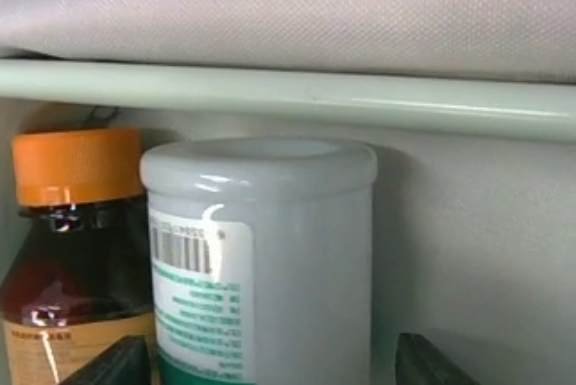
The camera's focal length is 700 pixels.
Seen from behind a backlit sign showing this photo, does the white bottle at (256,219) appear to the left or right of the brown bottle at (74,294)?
Left
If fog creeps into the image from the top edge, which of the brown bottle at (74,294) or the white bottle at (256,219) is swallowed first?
The white bottle
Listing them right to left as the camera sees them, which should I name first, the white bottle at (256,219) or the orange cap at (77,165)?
The white bottle
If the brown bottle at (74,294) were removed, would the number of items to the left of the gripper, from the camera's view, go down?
Yes
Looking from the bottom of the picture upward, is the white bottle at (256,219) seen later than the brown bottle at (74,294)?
Yes
